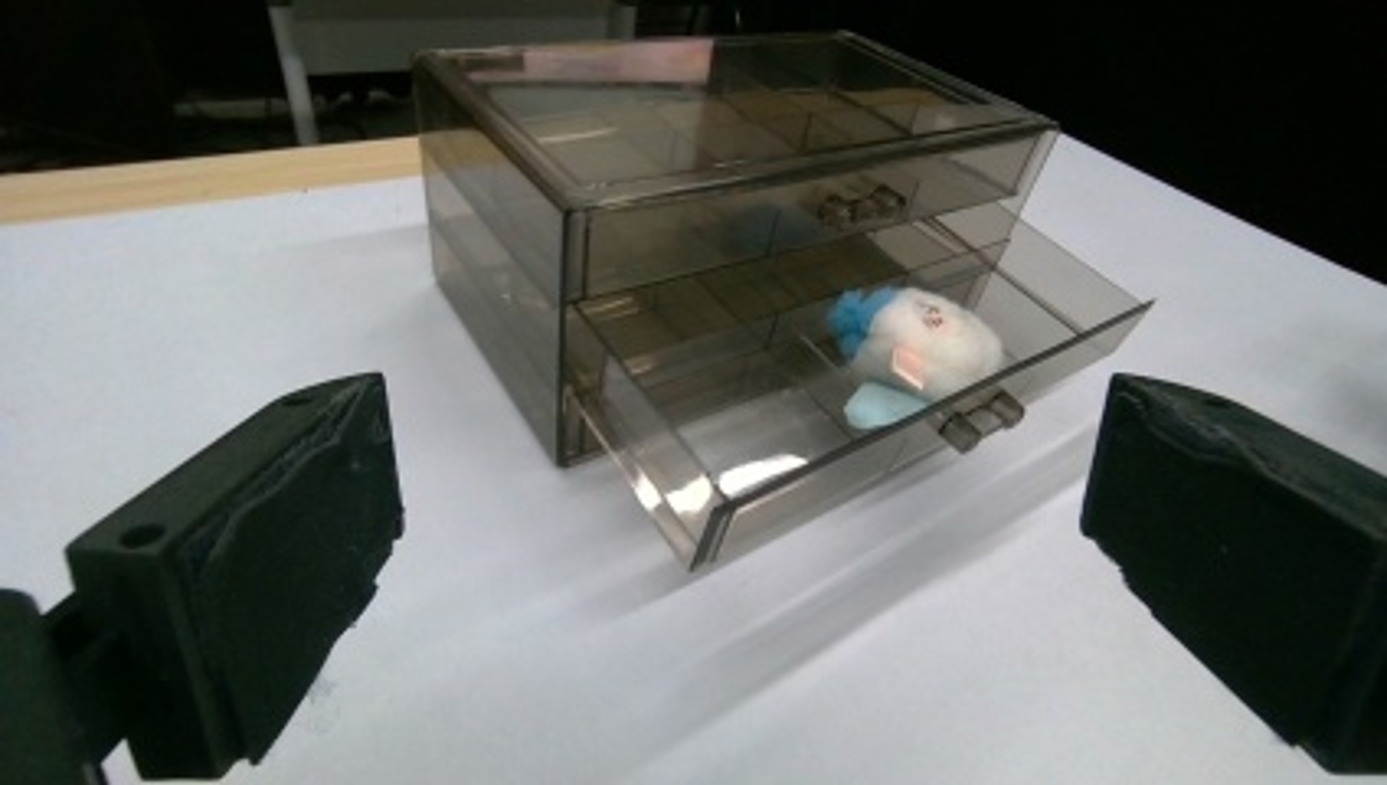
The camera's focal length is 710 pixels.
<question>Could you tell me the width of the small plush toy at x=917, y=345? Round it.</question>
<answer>2 inches</answer>
